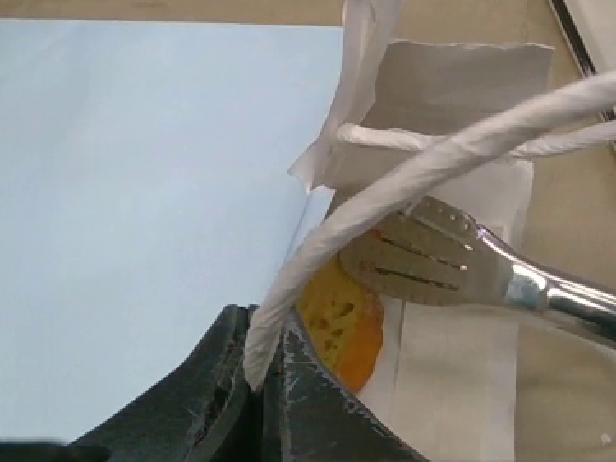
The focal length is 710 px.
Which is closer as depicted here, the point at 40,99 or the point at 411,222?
the point at 411,222

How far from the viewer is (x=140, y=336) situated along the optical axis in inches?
13.70

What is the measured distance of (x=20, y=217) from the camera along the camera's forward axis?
36.5 cm

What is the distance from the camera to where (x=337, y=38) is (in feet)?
1.297

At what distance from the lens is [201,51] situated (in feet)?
1.285

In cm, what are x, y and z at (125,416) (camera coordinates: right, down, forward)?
(-2.2, 2.2, 8.6)

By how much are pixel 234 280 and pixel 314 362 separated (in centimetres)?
25.0

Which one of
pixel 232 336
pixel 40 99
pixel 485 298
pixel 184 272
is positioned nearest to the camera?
pixel 232 336

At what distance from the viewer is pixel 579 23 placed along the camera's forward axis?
16.00 inches

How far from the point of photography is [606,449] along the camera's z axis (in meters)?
0.349

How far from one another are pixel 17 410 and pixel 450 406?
7.97 inches

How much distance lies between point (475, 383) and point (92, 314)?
0.613 feet

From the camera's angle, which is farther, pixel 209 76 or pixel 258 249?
pixel 209 76

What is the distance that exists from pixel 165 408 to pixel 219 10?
1.155 feet

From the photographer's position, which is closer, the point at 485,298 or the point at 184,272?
the point at 485,298

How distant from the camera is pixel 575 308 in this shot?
0.885 feet

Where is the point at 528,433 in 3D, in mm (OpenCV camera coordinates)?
(107, 98, 349)

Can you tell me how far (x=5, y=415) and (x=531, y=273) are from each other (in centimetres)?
24.7

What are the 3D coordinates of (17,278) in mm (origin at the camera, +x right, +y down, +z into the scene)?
(-147, 24, 356)

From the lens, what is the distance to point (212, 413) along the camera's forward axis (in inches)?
3.46

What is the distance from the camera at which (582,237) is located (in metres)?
0.377

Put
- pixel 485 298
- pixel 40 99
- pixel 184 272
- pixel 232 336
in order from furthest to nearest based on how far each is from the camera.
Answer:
pixel 40 99
pixel 184 272
pixel 485 298
pixel 232 336

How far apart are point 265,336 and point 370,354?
0.676 ft
